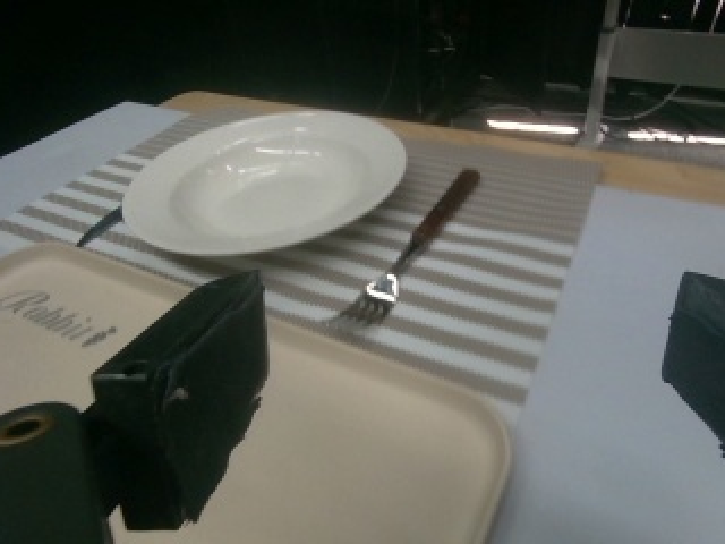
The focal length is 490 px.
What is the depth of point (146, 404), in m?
0.06
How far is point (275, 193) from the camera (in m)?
0.41
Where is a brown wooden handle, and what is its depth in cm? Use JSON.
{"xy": [461, 187], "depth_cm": 38.9}
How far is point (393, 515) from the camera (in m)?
0.21
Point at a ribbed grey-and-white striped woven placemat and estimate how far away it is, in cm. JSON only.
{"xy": [465, 327], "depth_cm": 28.8}
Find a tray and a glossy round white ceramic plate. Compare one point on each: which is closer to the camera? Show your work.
Tray: pixel (372, 459), depth: about 22.8 cm
Glossy round white ceramic plate: pixel (277, 175), depth: about 42.7 cm
Depths: 22.8 < 42.7
Closer to the camera: tray
